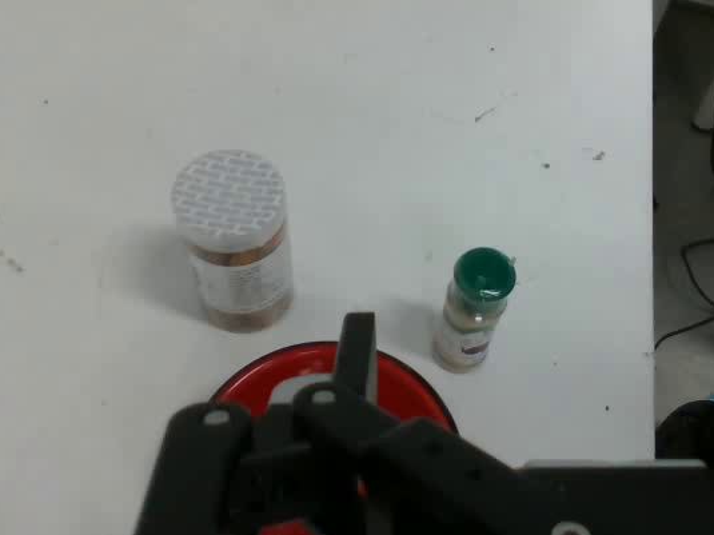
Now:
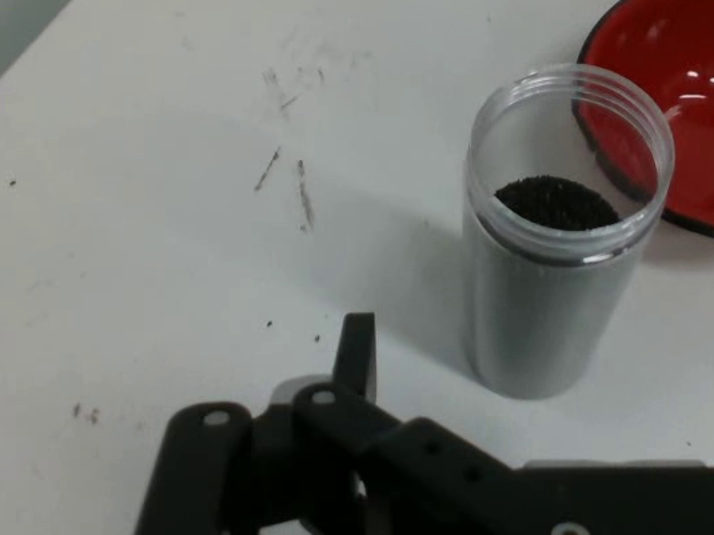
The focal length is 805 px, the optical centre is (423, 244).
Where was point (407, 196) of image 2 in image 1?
out of view
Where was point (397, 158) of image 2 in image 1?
out of view
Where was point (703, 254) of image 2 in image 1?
out of view
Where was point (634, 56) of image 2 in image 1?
hidden
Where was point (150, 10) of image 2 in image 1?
out of view
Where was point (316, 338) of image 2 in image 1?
out of view
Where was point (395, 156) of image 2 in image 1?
out of view
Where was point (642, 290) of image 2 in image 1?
out of view
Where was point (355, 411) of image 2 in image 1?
on the gripper
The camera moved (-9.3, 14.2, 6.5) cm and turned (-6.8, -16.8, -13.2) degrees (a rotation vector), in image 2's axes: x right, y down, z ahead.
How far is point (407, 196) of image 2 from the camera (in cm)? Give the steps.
In image 1: out of view, so can't triangulate
Depth by eye ≈ 43.6 cm
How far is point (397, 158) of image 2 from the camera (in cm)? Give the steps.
In image 1: out of view, so can't triangulate
Depth by eye ≈ 44.7 cm
